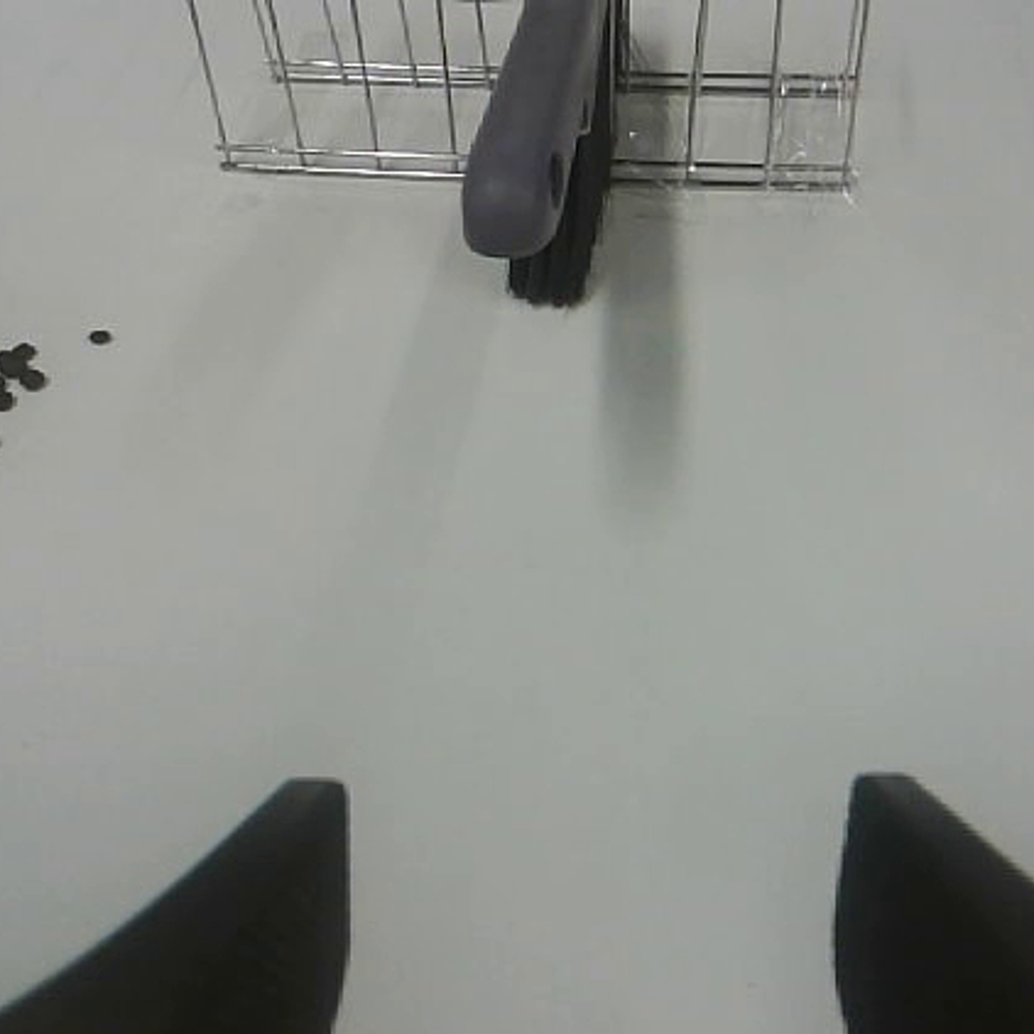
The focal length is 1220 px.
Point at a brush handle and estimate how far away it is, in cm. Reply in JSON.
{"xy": [545, 96], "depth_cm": 36.9}
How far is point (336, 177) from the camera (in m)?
0.581
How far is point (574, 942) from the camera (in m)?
0.346
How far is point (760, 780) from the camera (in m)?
0.377
